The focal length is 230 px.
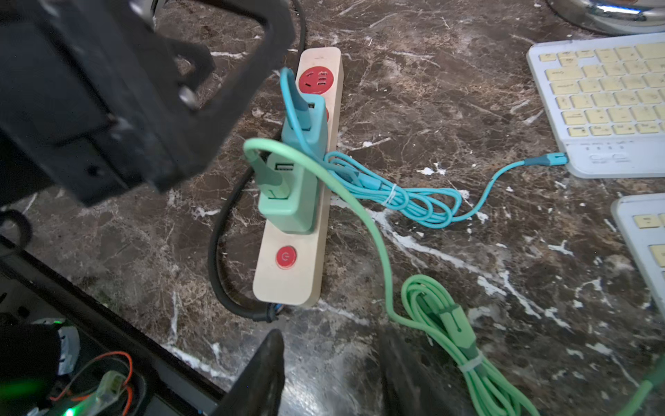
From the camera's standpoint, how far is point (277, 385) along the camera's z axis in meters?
0.085

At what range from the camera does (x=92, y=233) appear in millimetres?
247

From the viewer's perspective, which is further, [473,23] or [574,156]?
[473,23]

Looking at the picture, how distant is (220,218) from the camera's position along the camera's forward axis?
225mm

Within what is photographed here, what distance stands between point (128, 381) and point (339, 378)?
16.3 cm

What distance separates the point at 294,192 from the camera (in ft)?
0.452

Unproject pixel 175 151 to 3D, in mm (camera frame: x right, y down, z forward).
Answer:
(-47, -15, 70)

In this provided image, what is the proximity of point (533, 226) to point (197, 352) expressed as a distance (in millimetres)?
286

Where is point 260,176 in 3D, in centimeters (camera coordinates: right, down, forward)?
(-3.5, -1.4, 11.5)

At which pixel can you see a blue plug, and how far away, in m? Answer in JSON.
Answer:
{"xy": [547, 159], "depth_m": 0.196}

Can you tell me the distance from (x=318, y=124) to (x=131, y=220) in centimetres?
23.2

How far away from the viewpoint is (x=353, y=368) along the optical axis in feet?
0.551

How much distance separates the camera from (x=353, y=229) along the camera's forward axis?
0.206 metres

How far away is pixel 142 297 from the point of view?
21.3 centimetres

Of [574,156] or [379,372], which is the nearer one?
[379,372]

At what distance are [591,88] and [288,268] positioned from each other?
31.5 cm

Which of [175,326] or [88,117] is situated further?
[175,326]

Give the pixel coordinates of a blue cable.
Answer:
[396, 196]

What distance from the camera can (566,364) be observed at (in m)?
0.151

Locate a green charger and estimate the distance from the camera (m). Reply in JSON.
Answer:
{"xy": [288, 194], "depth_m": 0.135}
